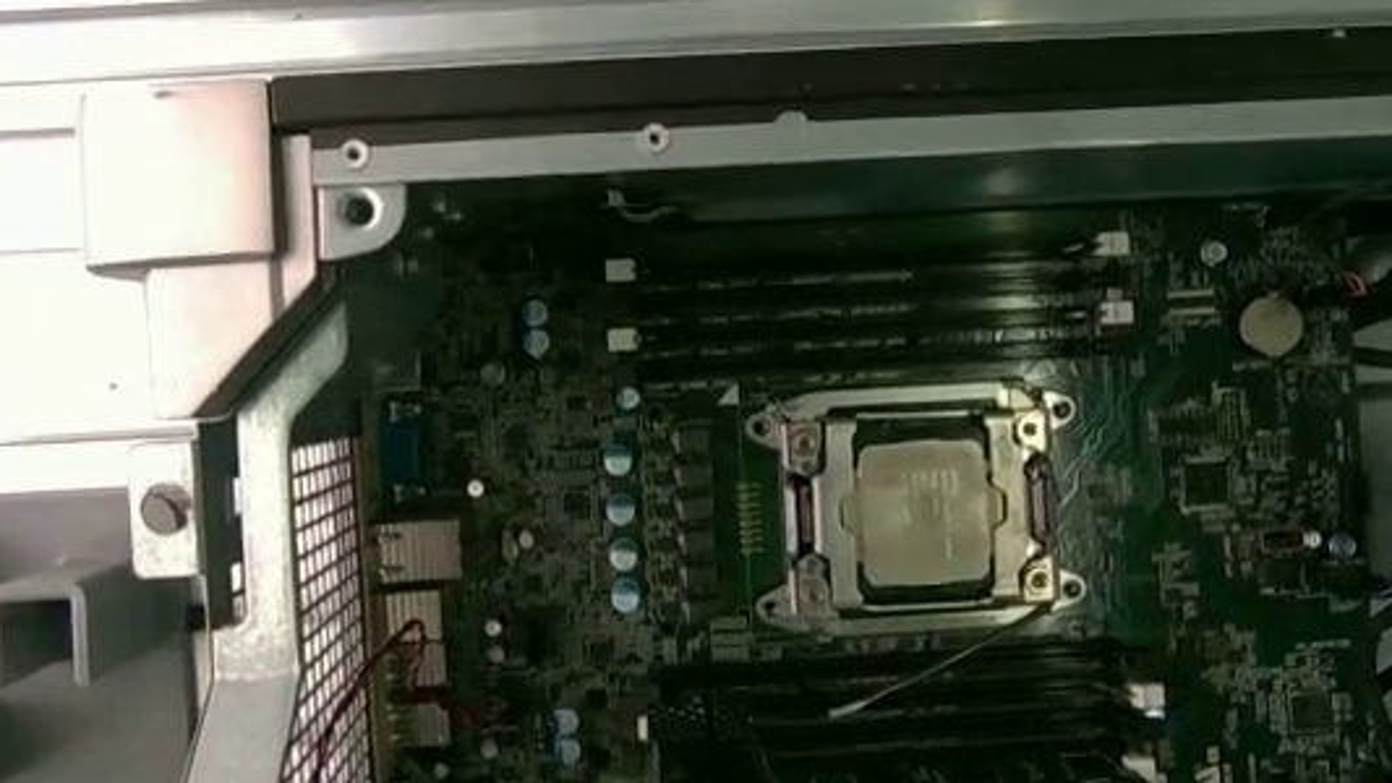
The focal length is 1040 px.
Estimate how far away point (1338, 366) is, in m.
0.325
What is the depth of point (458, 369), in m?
0.320
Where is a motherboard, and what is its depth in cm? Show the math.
Location: (936, 525)
Edges: (374, 591), (1364, 578)
Size in the image = √((1364 − 374)² + (591 − 578)²) = 990 px
Real size ≈ 30.4 cm
Depth = focal length × real size ÷ size in the image = 1040 × 30.4 ÷ 990 = 31.9 cm
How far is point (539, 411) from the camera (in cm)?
31.9
